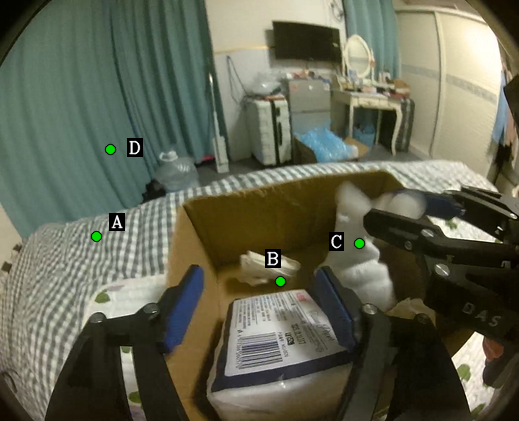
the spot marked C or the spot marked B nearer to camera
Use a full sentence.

In the comparison between the spot marked C and the spot marked B, the closer to the camera is the spot marked C.

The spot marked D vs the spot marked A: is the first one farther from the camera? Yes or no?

Yes.

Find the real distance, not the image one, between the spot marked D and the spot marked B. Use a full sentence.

The Euclidean distance from the spot marked D to the spot marked B measures 156.8 centimetres.

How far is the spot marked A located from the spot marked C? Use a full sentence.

The real-world distance between the spot marked A and the spot marked C is approximately 45.4 centimetres.

